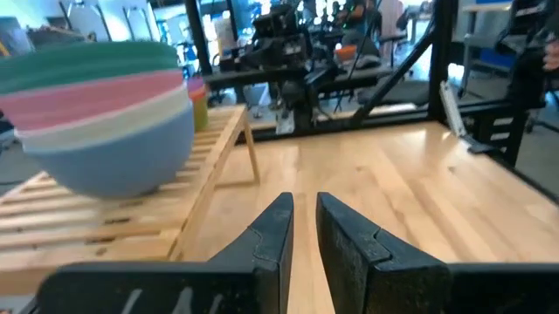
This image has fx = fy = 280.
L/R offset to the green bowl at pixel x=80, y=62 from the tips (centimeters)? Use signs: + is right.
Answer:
-14.7
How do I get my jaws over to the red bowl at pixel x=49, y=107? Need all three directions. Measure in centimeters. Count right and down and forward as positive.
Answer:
-16.7, -2.4, 9.2
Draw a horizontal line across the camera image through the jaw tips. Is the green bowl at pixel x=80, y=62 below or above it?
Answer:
above
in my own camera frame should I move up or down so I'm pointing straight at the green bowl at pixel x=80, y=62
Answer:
up
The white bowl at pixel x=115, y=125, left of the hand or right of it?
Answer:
left
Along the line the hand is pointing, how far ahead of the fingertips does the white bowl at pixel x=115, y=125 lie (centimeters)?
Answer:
11.2
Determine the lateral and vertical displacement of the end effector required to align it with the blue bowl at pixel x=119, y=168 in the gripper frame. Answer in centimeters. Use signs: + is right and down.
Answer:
-14.2, 2.9
